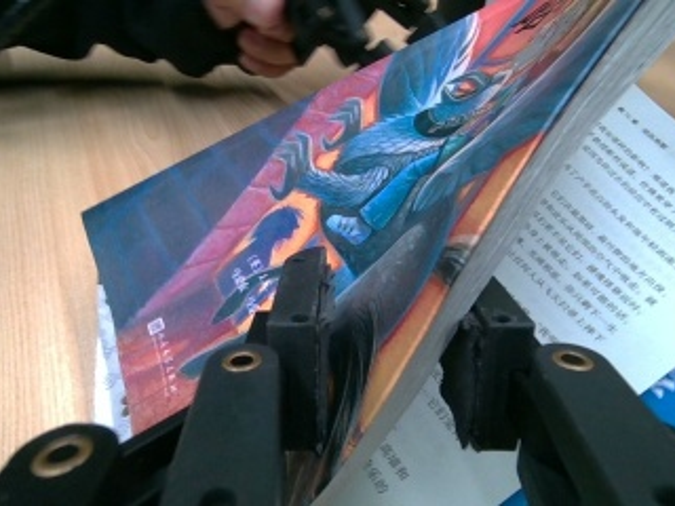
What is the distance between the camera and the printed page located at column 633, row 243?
16.4 cm.

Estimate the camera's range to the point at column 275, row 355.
7.2 cm.

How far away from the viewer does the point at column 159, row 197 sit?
18.6 cm.

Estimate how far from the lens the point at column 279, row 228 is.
14.6 cm.

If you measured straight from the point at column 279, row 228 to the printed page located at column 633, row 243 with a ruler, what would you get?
12.7 cm.

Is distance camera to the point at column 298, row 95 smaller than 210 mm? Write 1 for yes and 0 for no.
0

